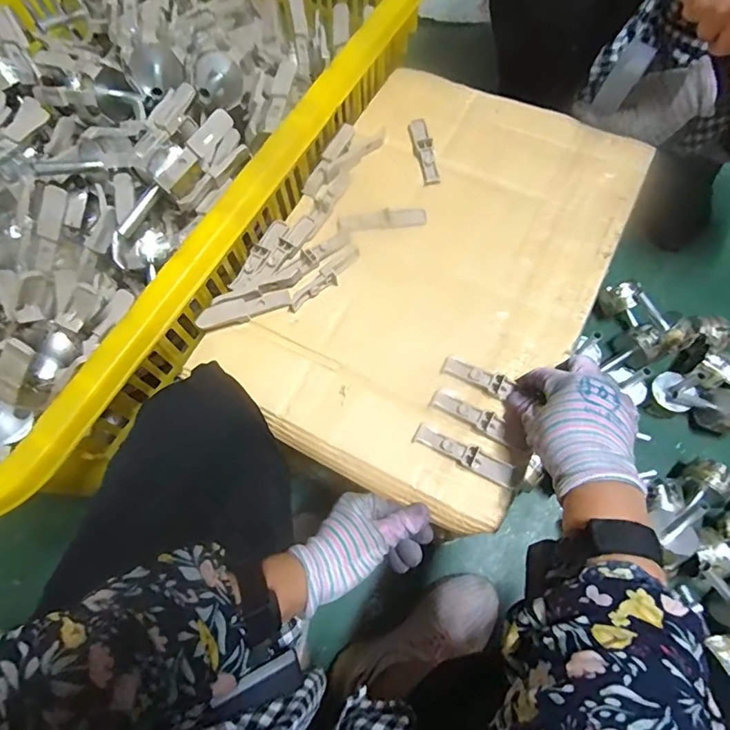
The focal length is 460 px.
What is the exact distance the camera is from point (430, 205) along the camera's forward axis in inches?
21.23

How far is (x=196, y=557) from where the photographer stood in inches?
13.52

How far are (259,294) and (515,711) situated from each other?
1.327 ft

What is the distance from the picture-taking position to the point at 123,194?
51.2 cm

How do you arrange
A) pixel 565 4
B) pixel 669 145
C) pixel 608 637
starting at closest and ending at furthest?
pixel 608 637
pixel 565 4
pixel 669 145

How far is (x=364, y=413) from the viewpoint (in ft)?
1.483

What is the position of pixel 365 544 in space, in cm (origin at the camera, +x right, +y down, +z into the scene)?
(0.0, 14.9, 38.4)

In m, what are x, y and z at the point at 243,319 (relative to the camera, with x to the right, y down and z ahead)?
(-0.127, -0.048, 0.487)

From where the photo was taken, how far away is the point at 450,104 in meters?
0.594

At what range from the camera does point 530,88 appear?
69.8 cm

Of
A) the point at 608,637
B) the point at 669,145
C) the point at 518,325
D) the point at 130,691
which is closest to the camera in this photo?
the point at 608,637

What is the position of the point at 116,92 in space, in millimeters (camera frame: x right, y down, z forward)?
(-315, -345, 588)

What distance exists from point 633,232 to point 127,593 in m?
0.840

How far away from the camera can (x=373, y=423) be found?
448 millimetres

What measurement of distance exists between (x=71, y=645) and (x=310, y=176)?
488mm

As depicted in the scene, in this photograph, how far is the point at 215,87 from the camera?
54.8 cm

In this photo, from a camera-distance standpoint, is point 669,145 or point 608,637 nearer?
point 608,637

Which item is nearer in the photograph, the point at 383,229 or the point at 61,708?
the point at 61,708

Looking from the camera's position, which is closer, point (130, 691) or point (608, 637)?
point (608, 637)

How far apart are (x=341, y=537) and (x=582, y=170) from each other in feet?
1.608

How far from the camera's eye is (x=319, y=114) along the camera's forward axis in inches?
18.01

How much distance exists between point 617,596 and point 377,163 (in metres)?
0.491

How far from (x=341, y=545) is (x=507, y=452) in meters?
0.170
